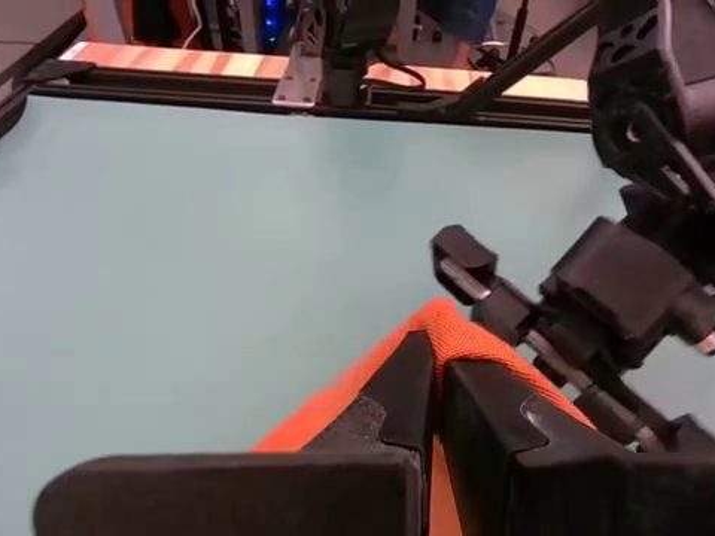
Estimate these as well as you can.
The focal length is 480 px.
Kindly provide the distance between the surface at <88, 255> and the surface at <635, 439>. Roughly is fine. Around 42cm
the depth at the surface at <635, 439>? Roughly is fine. Around 21cm
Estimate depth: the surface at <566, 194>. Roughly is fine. Around 52cm
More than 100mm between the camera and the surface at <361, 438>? Nope
